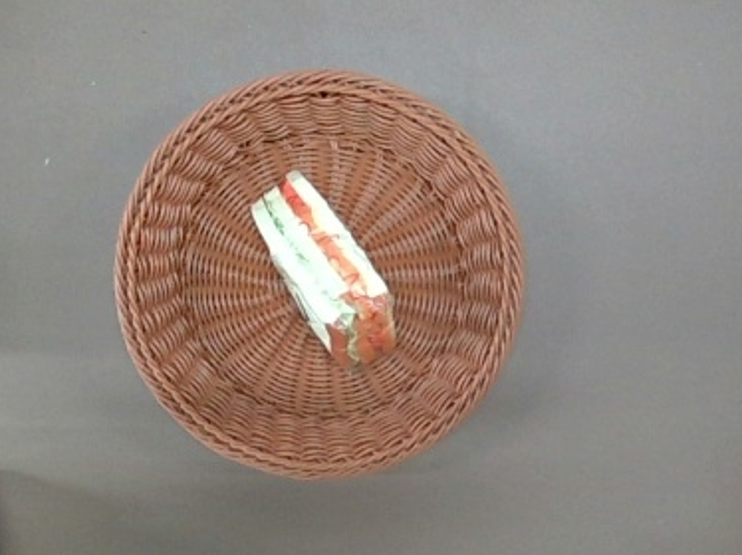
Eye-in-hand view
Input: Would a gripper starting at the left edge of the image have more or less risk of hitting the reddish-brown wicker basket near x=195, y=365 than one at the right edge?
[1] more [2] less
Output: [1]
Input: For a narrow frame that holds only half the photo, left or right, which half should go in so the part of the reddish-brown wicker basket near x=195, y=365 is excluded?
[1] right [2] left
Output: [1]
